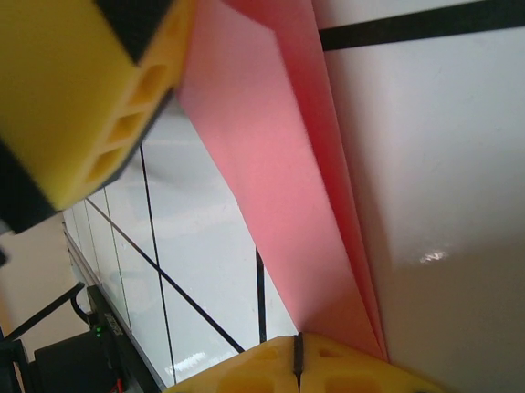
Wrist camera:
Judging by the wrist camera, the tool tip reaches alignment with the folded paper at (x=273, y=182) by moving up.
